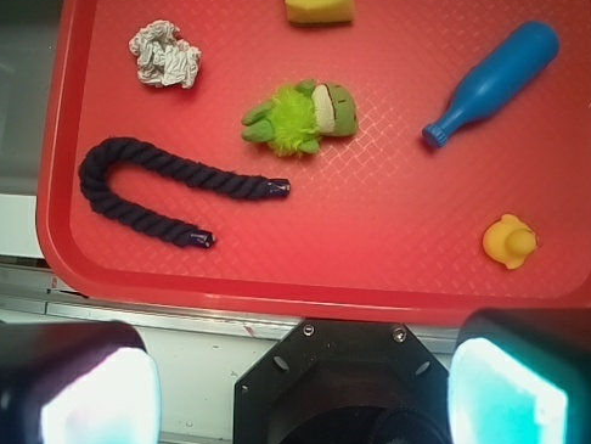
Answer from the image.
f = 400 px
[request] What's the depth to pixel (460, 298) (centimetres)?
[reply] 27.6 cm
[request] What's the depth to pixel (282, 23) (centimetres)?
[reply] 28.7 cm
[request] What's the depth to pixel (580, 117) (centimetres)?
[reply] 28.0 cm
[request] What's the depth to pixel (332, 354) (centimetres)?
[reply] 26.5 cm
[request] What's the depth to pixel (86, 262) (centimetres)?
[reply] 28.3 cm
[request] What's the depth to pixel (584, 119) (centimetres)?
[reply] 28.0 cm
